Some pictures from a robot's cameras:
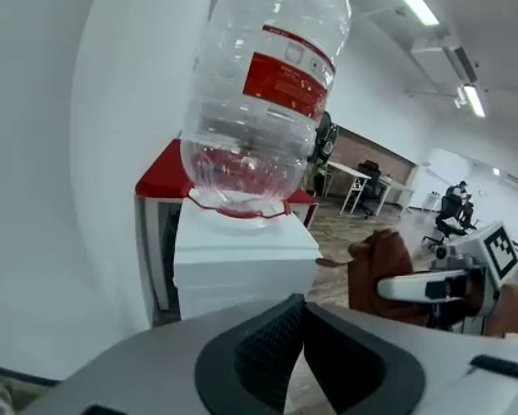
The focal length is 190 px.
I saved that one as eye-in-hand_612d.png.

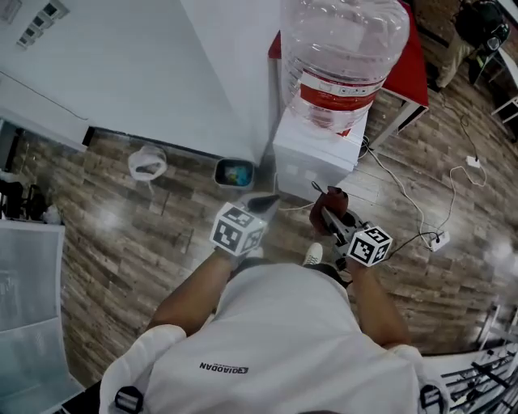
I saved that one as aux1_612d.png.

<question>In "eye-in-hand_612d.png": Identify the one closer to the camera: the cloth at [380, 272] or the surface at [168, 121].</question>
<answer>The cloth at [380, 272]</answer>
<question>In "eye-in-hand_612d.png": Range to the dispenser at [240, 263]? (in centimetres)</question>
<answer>29.9 centimeters</answer>
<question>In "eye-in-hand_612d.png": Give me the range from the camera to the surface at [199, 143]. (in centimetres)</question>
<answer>28.0 centimeters</answer>
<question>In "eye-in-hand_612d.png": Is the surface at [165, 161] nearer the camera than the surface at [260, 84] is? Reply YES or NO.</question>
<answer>NO</answer>
